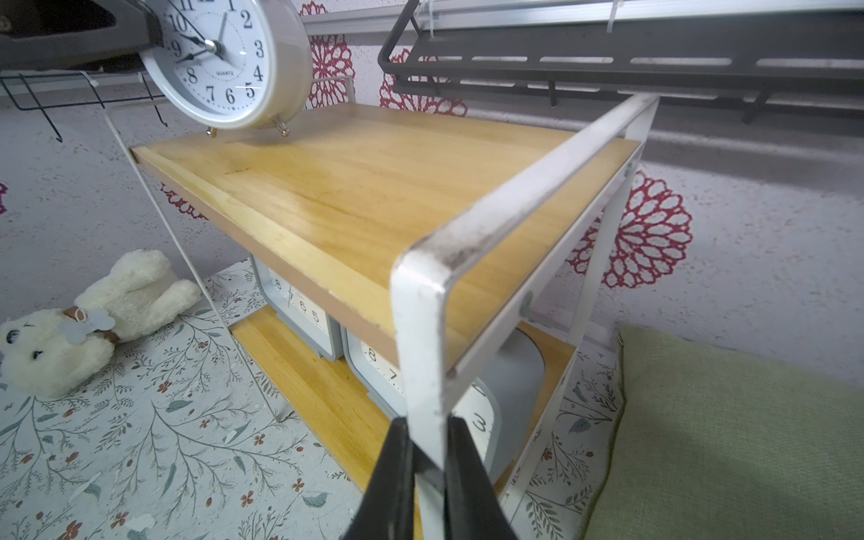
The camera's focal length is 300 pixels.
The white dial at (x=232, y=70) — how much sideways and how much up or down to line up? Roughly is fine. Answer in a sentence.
Move the gripper 12 cm to the left and 10 cm up.

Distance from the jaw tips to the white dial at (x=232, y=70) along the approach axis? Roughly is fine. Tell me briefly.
Approximately 14 cm.

